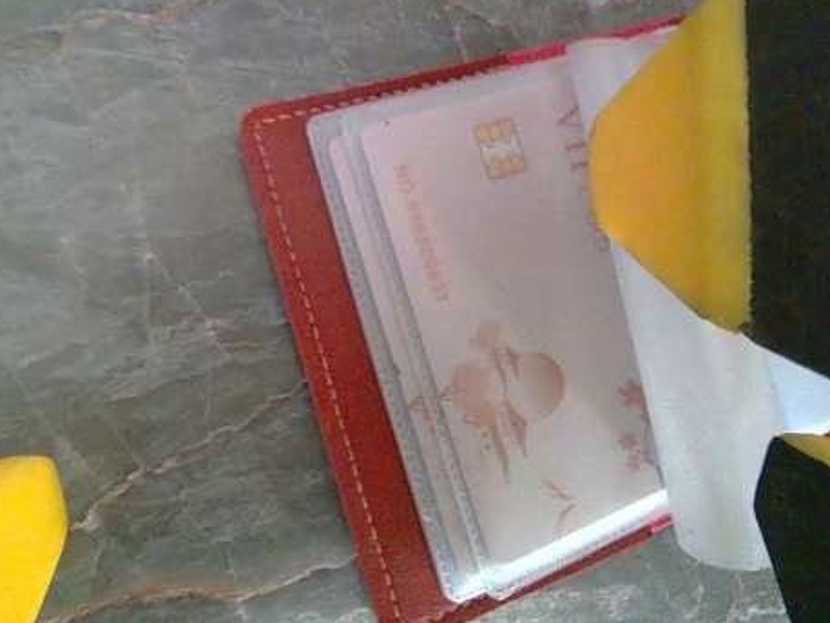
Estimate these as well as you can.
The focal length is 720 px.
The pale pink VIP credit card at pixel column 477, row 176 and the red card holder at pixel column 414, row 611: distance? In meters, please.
About 0.083 meters, straight-line.
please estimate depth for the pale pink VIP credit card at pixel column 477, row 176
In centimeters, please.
It's roughly 13.9 centimeters from the lens.
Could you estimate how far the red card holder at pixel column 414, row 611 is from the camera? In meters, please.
Depth: 0.133 meters.
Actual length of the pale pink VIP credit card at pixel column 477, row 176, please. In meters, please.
That's around 0.086 meters.
